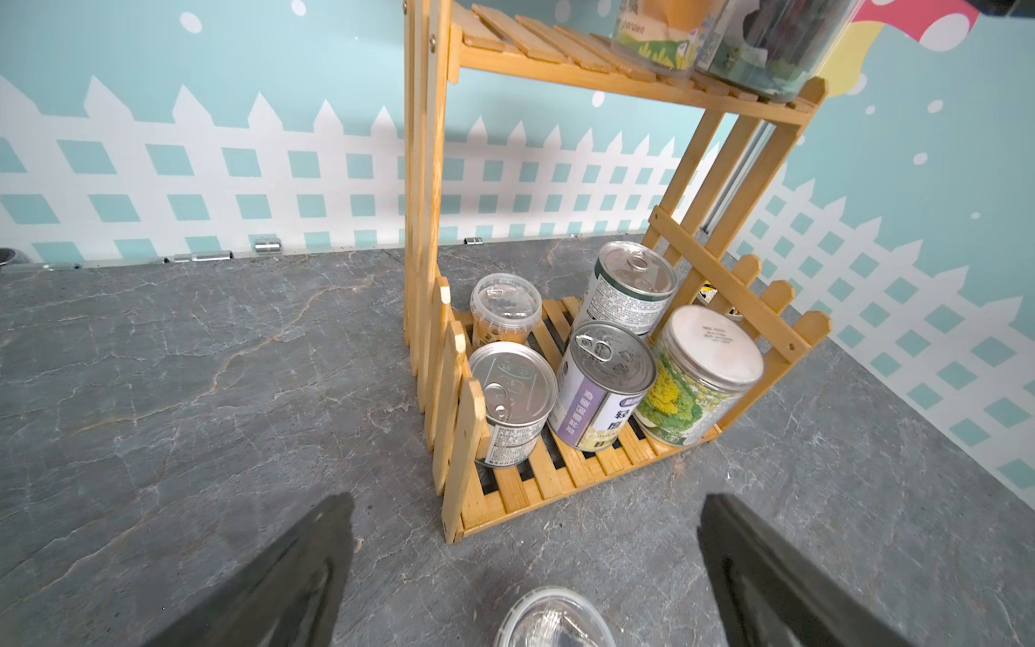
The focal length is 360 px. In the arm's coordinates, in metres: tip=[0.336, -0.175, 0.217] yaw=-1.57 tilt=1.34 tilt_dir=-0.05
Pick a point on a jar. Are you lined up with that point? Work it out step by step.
Jar: at (706, 353)
Spot straight below the gripper: below the picture
Error right in the picture ~ 0.172 m
Error up in the picture ~ 0.168 m
Picture right, in the arm's axes = (cos(yaw), sin(yaw)) = (cos(-1.57), sin(-1.57)) = (0.001, -1.000)
Picture up, in the arm's axes = (-sin(yaw), cos(yaw)) = (1.000, 0.001)
Move = error right * picture right + error up * picture up = 0.172 * (0.001, -1.000) + 0.168 * (1.000, 0.001) = (0.168, -0.172) m
New position = tip + move = (0.336, -0.175) + (0.168, -0.172) = (0.504, -0.347) m
Length of the move = sqrt(0.168**2 + (-0.172)**2) = 0.240 m
Lined up (within 0.02 m)? 0.240 >= 0.02, so no
